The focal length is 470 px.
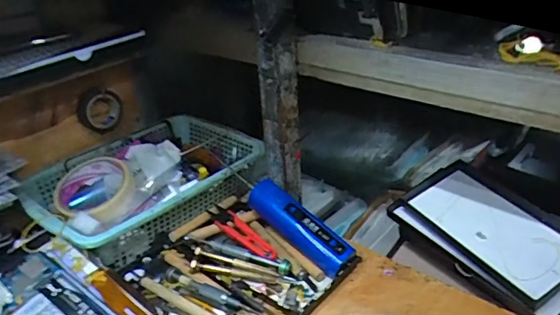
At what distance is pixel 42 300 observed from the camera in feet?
1.383

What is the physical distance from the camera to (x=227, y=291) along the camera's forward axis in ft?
1.591

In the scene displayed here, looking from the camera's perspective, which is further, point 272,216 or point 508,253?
point 272,216

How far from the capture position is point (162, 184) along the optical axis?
603 mm

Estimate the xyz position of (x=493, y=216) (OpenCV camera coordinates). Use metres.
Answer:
(0.226, 0.063, 0.503)

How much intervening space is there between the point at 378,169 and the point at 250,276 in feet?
1.429

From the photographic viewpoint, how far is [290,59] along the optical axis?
486mm

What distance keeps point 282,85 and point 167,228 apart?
210 mm

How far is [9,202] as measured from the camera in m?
0.491

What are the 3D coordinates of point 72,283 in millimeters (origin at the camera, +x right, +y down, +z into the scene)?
(-191, 116, 437)

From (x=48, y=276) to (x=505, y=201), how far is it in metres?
0.470

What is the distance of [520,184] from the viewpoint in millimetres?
503

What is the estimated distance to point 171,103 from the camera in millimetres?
1045

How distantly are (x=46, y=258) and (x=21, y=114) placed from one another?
0.202 metres

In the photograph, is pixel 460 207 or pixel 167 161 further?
pixel 167 161

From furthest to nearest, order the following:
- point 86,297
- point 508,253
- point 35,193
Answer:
point 35,193 > point 508,253 > point 86,297

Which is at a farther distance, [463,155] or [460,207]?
[463,155]

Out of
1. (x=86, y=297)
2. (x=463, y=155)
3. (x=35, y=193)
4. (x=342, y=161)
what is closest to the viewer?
(x=86, y=297)

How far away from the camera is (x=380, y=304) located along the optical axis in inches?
18.59

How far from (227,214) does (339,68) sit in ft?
0.727

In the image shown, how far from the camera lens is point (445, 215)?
1.681 ft

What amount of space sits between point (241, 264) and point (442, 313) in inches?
8.10

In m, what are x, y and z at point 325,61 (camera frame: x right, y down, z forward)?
(0.044, -0.093, 0.462)
